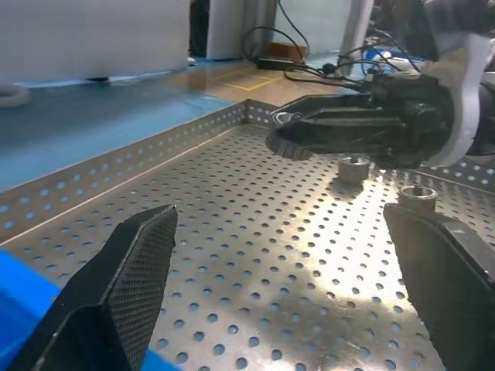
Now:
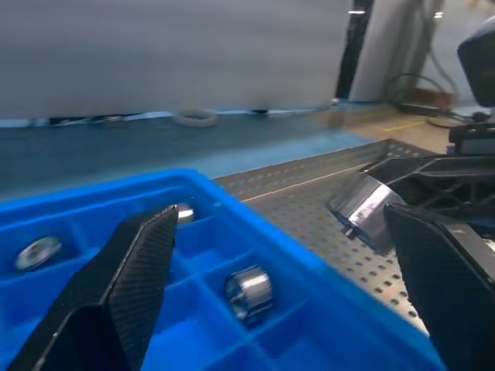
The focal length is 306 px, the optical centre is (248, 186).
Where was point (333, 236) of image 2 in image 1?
[195, 238]
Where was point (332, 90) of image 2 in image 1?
[187, 49]
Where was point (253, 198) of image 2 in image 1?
[82, 205]
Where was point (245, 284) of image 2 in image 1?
out of view
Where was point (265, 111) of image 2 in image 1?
[105, 79]
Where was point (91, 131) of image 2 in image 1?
out of view
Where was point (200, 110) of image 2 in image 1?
[5, 84]
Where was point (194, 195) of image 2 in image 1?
out of view
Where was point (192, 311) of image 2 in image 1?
out of view
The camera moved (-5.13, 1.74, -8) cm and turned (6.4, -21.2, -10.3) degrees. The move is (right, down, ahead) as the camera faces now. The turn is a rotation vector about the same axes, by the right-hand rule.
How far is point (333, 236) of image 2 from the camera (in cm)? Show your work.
Match in image 1: (195, 238)
Lens distortion: small
Corrected for the turn = (195, 238) rotated by (-6.4, 21.2, 10.3) degrees = (297, 274)
Parallax in y = 274 − 236 = 38 px
Pixels from centre = 274 − 186 = 88 px
Depth = (focal length × move down − pixels from centre × move ahead) / parallax = (306 × 1.74 − 88 × (-8)) / 38 = (532.44 − (-704)) / 38 = 1236.44 / 38 = 32.5 cm
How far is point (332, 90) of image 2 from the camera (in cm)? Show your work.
Match in image 1: (187, 49)
Lens distortion: small
Corrected for the turn = (187, 49) rotated by (-6.4, 21.2, 10.3) degrees = (323, 89)
Parallax in x = 323 − 332 = -9 px, too small to triangulate
Estimated depth ≈ 87.7 cm
